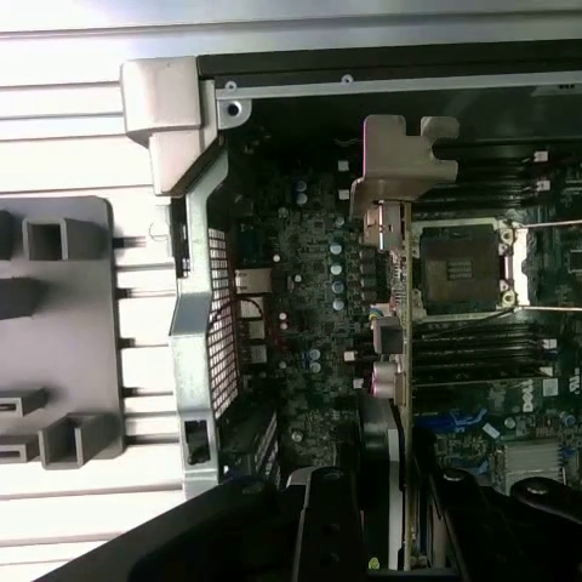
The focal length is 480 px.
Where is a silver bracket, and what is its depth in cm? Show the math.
Pixel: (169, 103)
Edges: (164, 58), (179, 196)
Size in pixels = √((179 - 164)² + (196 - 58)²) = 139 px
Real size ≈ 5.7 cm
Distance from the camera = focal length × real size / size in pixels = 480 × 5.7 / 139 = 19.7 cm
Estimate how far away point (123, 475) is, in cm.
38.4
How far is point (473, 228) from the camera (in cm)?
35.7
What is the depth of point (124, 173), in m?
0.367
